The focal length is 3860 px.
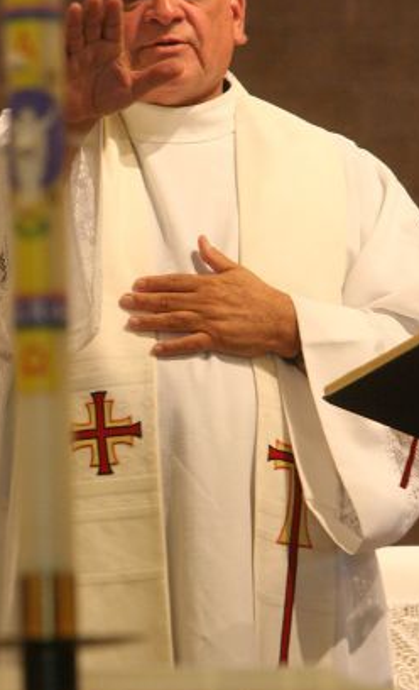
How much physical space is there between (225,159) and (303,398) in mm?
719

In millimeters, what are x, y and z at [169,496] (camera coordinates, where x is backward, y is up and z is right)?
(-7050, -276, -73)

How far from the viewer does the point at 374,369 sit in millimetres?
6364

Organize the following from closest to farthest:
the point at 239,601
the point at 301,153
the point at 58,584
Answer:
1. the point at 58,584
2. the point at 239,601
3. the point at 301,153

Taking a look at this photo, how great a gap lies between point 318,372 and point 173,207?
538 millimetres

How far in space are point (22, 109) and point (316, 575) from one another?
16.4 ft

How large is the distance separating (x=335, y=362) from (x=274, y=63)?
989cm

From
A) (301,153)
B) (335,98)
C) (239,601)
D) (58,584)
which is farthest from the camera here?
(335,98)

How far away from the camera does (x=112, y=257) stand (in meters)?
7.15

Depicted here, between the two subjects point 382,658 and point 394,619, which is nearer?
point 382,658

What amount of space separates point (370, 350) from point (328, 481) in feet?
1.07

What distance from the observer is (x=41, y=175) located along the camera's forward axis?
2.11 meters

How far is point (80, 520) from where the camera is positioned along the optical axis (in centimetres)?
722

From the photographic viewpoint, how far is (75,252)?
275 inches

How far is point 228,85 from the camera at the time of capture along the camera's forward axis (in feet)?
25.9

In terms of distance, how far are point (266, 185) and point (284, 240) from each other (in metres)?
0.20

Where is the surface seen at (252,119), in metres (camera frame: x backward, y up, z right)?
(-7.87, 0.46, 0.09)

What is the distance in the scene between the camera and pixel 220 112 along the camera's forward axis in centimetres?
767

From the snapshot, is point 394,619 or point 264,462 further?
point 394,619

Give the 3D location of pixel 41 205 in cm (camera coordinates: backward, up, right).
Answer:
(-210, 8, -9)

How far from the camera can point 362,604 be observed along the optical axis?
7.20 meters

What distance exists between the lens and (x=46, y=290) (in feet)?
6.91
